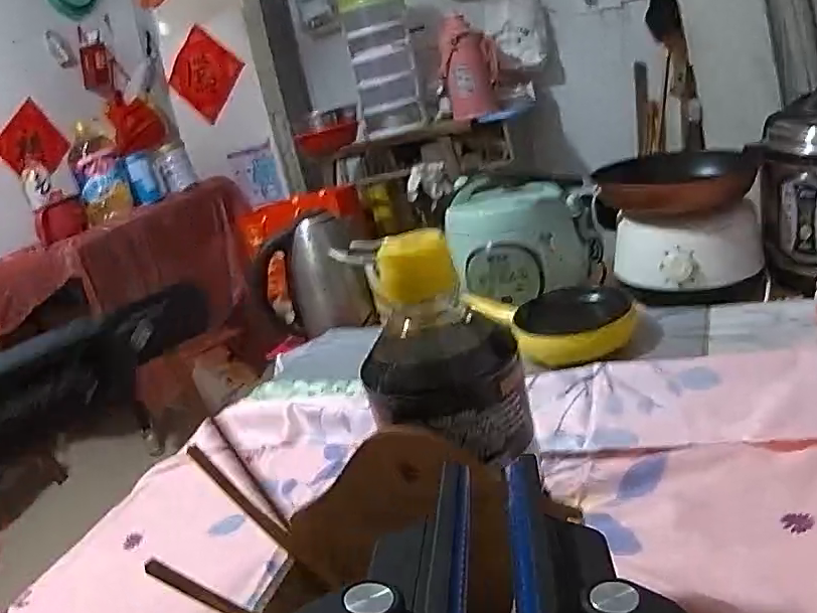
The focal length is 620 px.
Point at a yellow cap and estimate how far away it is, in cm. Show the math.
Location: (415, 264)
Edge pixels: (378, 276), (450, 258)
Size in the image = sqrt((450 - 378)^2 + (276 - 258)^2) = 74 px
Actual size ≈ 3.3 cm
Depth = focal length * actual size / size in the image = 620 * 3.3 / 74 = 27.6 cm
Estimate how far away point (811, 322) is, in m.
0.63
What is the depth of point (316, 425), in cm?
67.4
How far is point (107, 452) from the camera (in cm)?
190.6
